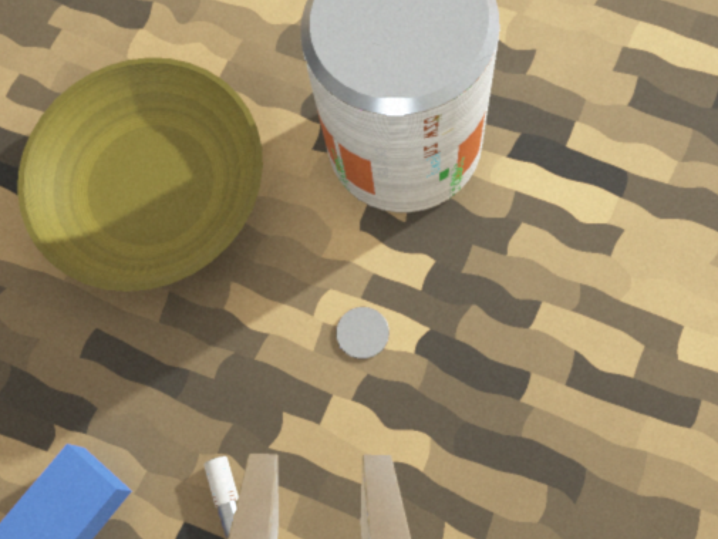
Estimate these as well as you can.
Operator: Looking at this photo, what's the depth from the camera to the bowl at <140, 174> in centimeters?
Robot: Roughly 42.9 cm from the viewpoint.
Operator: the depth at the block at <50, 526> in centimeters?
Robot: I'd estimate 36.6 cm.
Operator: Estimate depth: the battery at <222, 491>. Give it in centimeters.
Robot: It's 37.6 cm away.
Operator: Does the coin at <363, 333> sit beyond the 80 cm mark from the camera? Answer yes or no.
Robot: No
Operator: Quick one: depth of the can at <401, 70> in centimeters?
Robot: It's about 31.6 cm away.
